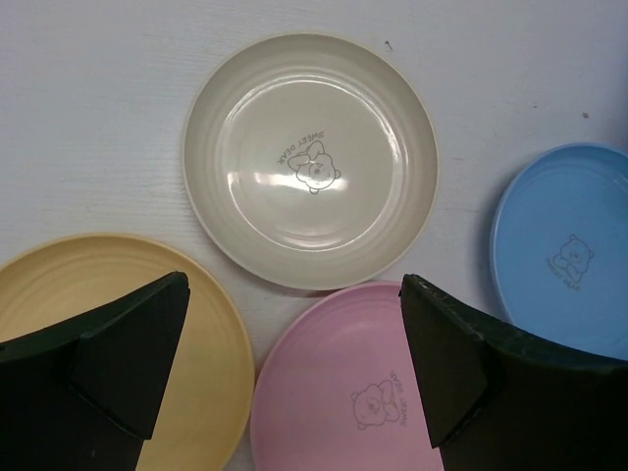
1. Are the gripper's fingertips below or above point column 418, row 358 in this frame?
Above
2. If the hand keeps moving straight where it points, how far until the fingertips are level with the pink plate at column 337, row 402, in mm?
Roughly 9 millimeters
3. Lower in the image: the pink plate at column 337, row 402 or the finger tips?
The pink plate at column 337, row 402
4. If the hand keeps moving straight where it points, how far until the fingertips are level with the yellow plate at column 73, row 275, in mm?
Roughly 69 millimeters
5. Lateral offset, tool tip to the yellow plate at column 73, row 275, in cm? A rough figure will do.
Left by 16 centimeters
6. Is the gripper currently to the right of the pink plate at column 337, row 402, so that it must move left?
No
